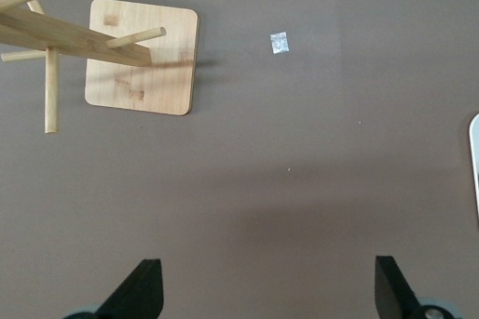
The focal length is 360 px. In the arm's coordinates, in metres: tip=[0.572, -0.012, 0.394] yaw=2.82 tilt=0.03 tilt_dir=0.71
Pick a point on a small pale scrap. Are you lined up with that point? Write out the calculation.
Small pale scrap: at (279, 41)
Where the gripper would land: (290, 141)
Error right in the picture ≈ -0.014 m
Error up in the picture ≈ 0.152 m
Picture right, in the arm's axes = (cos(yaw), sin(yaw)) = (cos(2.82), sin(2.82)) = (-0.949, 0.316)
Picture up, in the arm's axes = (-sin(yaw), cos(yaw)) = (-0.316, -0.949)
Move = error right × picture right + error up × picture up = -0.014 × (-0.949, 0.316) + 0.152 × (-0.316, -0.949) = (-0.035, -0.149) m
Goal = tip + move = (0.572, -0.012) + (-0.035, -0.149) = (0.537, -0.161) m
Distance to move = √((-0.035)² + (-0.149)²) = 0.153 m
Lined up (within 0.02 m)? 0.153 ≥ 0.02, so no
